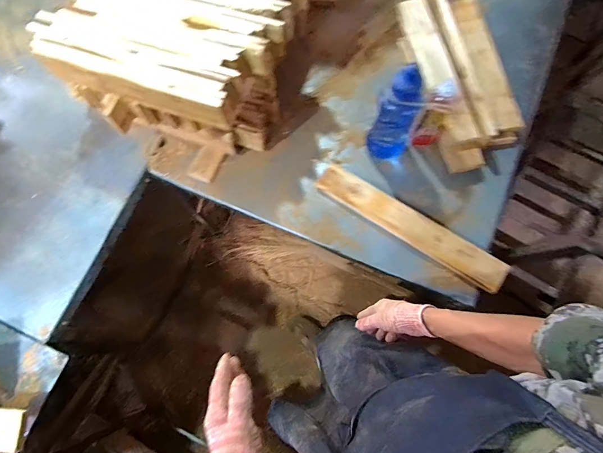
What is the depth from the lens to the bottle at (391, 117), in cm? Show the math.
Edge pixels: (416, 64), (378, 160)
Physical size across the line of sight ≈ 24.5 cm
Size in pixels = √((416 - 378)² + (160 - 64)²) = 103 px
Focal length ≈ 330 px
Distance = focal length × physical size / size in pixels = 330 × 24.5 / 103 = 78.5 cm
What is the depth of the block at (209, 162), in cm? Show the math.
Edge pixels: (215, 147), (196, 180)
Physical size across the line of sight ≈ 10.3 cm
Size in pixels = √((215 - 196)² + (180 - 147)²) = 38 px
Distance = focal length × physical size / size in pixels = 330 × 10.3 / 38 = 89.4 cm
